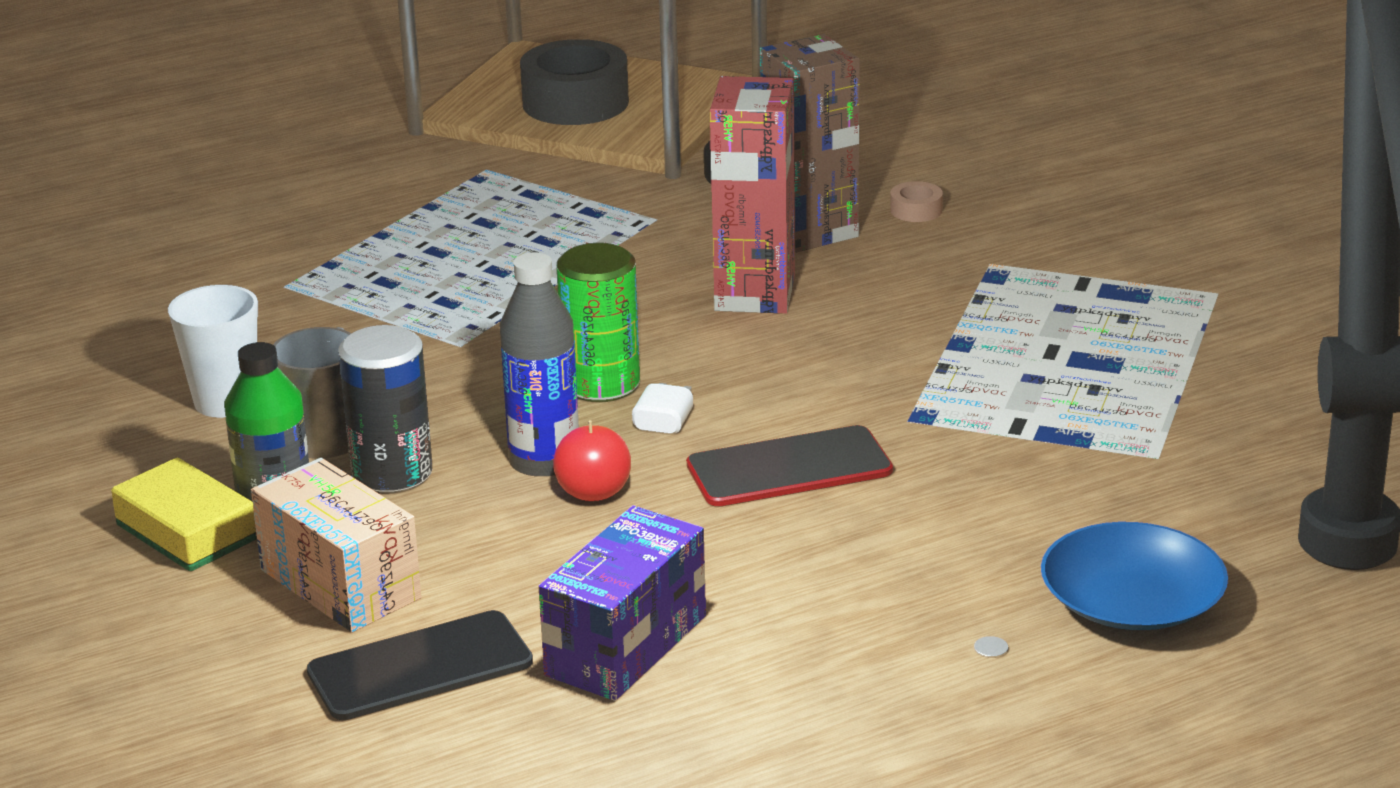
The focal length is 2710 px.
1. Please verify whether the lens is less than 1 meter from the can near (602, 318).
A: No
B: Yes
A: No
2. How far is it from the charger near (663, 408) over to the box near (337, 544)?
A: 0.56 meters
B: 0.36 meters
B: 0.36 meters
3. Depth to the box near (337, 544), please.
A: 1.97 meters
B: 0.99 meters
A: 1.97 meters
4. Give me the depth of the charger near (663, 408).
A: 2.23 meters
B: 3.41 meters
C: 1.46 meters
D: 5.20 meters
A: 2.23 meters
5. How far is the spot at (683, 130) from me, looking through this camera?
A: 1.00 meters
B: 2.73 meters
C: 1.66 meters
B: 2.73 meters
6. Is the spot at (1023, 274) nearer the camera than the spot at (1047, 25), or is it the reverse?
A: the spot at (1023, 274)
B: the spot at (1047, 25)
A: the spot at (1023, 274)
